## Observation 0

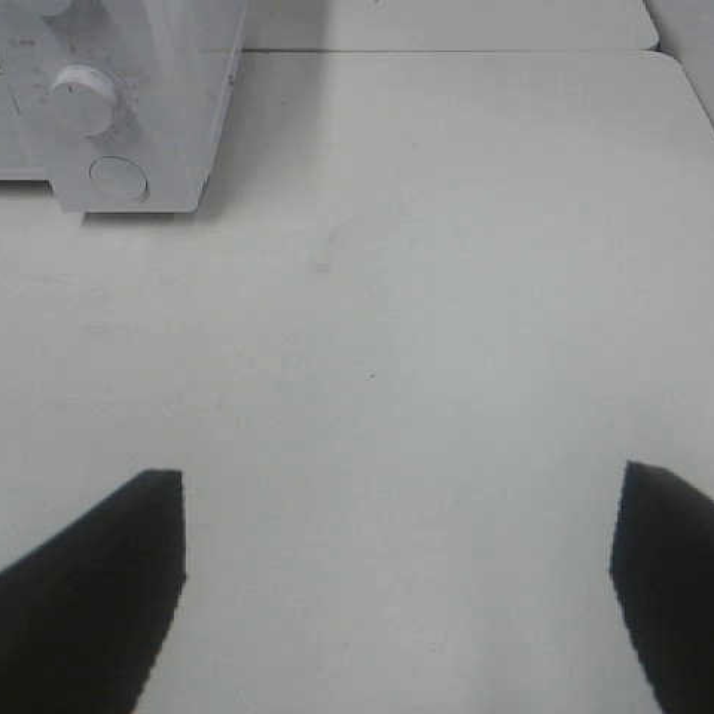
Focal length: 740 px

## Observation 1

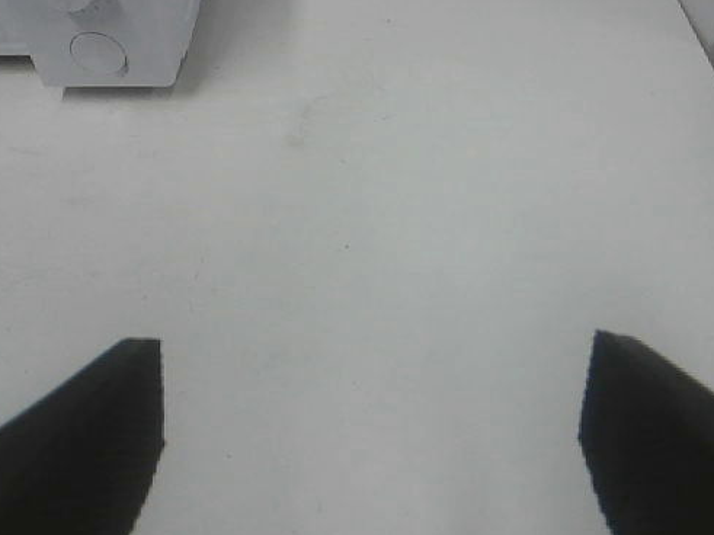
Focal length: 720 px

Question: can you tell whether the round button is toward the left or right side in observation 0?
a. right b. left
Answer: b

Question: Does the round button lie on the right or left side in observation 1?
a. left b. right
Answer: a

